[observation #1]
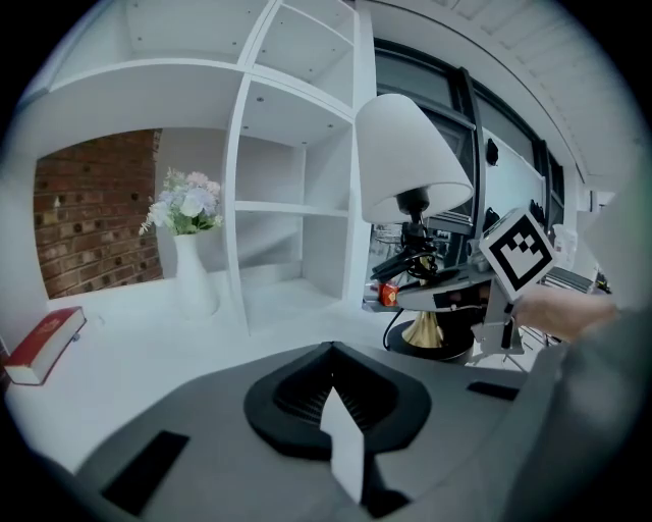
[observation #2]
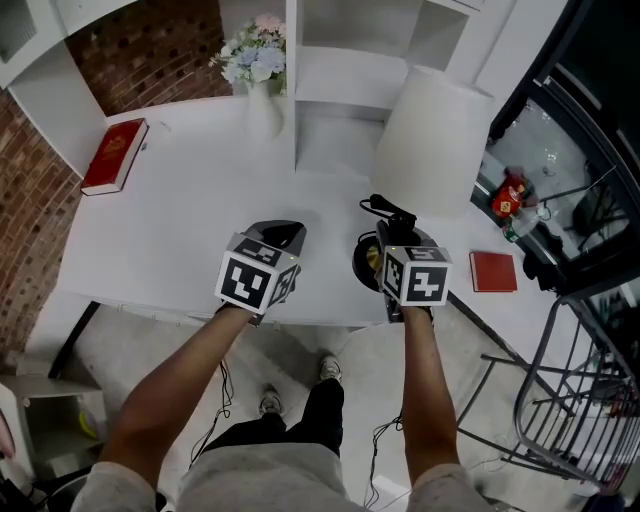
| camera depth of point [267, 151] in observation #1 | 43 centimeters. |
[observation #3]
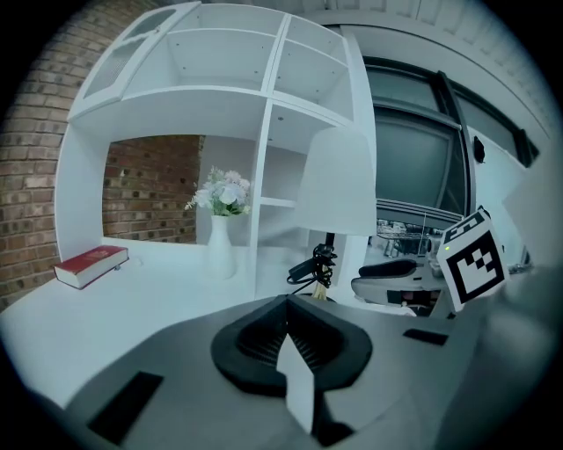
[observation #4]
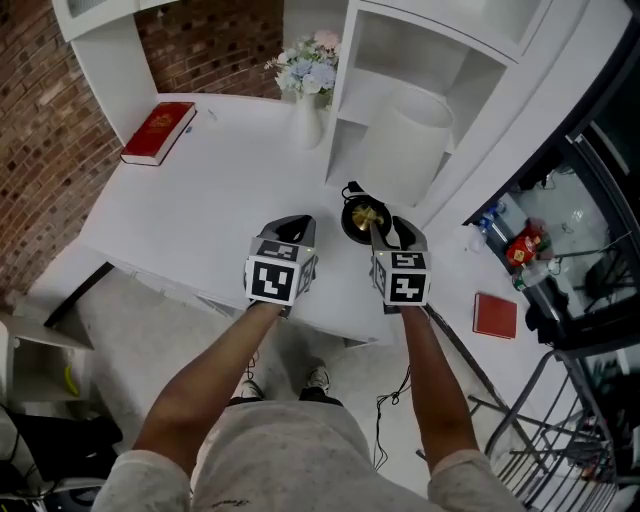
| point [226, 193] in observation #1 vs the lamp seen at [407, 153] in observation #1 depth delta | 6 centimeters. |
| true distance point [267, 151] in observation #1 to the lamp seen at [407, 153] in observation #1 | 48 centimeters. |
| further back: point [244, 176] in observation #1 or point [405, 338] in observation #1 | Point [244, 176] in observation #1. |
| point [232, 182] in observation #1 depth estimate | 19 centimeters. |
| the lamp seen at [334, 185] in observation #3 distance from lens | 17 centimeters. |
